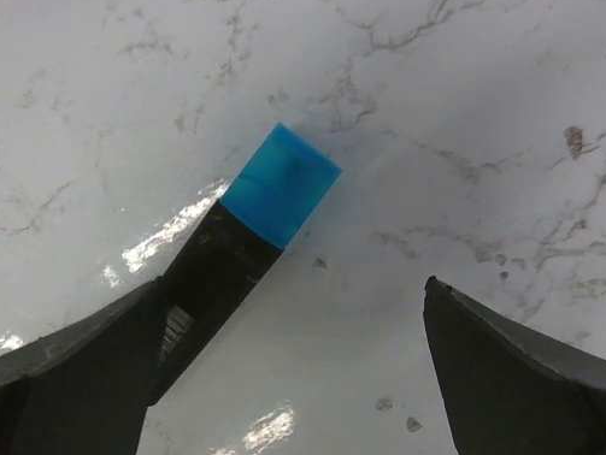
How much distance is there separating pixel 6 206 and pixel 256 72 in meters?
0.10

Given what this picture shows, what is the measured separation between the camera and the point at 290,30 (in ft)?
0.52

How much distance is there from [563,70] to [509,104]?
0.066 feet

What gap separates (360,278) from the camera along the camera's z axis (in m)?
0.16

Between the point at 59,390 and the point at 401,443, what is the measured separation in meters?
0.12

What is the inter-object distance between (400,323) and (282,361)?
44mm

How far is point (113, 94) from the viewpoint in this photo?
0.17 meters

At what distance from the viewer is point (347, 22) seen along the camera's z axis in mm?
157

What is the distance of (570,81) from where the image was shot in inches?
6.02

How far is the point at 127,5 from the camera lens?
0.16 metres

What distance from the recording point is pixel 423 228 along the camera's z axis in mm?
160

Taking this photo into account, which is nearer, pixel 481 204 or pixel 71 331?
pixel 71 331

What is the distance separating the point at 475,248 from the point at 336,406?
7.3cm

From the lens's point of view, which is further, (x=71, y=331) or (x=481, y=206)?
(x=481, y=206)

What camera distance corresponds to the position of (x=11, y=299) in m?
0.17

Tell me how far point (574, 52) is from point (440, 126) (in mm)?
49

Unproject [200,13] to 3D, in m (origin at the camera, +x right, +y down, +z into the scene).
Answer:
(-0.035, -0.074, 0.161)

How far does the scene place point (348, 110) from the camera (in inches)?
6.27

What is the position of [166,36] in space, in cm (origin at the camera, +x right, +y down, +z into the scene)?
(-4.7, -6.6, 16.2)

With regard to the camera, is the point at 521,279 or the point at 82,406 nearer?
the point at 82,406

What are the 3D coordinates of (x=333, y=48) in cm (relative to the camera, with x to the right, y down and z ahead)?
(1.0, -6.0, 15.8)
